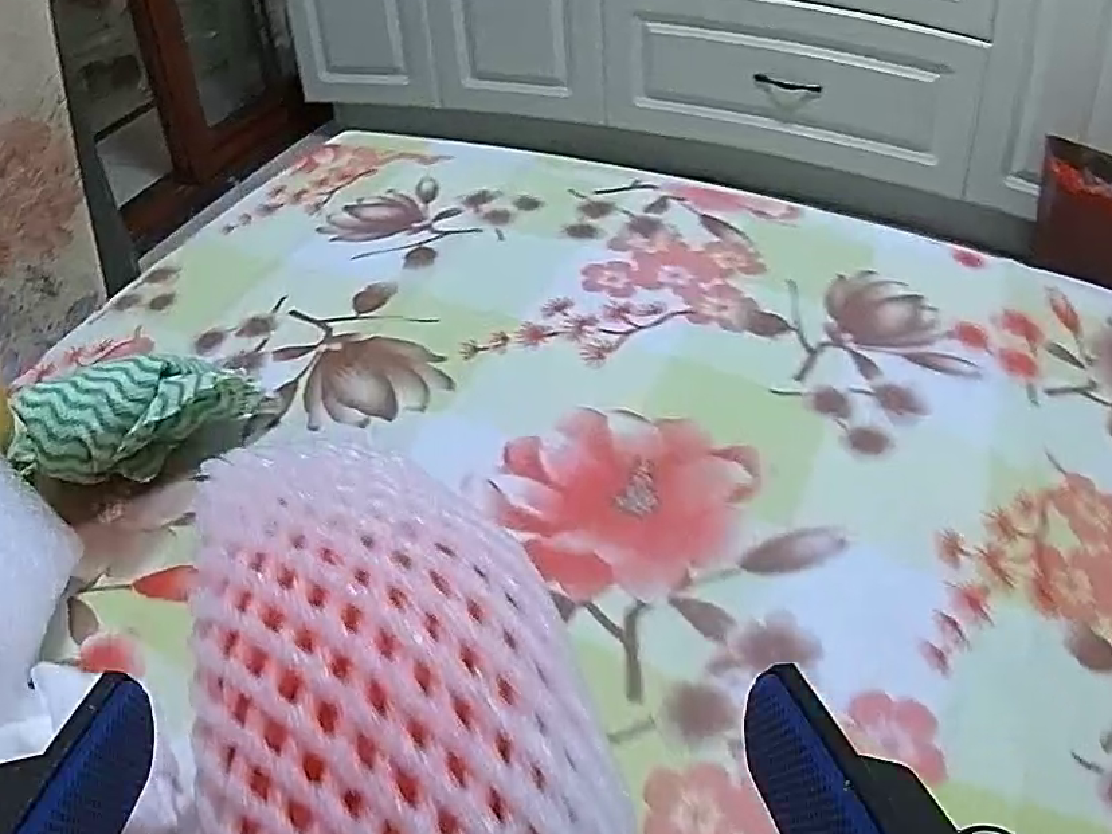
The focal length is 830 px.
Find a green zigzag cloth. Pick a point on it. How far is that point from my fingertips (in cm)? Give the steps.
Where the fingertips would meet: at (458, 693), depth ≈ 12.9 cm
Green zigzag cloth: at (125, 418), depth ≈ 24.5 cm
Ahead = object depth - fingertip depth = 24.5 - 12.9 = 11.6 cm
Right of the fingertips ≈ -10.3 cm
Down from the fingertips ≈ -5.1 cm
Straight-line distance = sqrt(ahead^2 + right^2 + down^2) = sqrt(11.6^2 + (-10.3)^2 + (-5.1)^2) = 16.3 cm
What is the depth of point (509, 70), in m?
1.58
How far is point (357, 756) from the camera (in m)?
0.13
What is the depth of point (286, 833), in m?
0.12
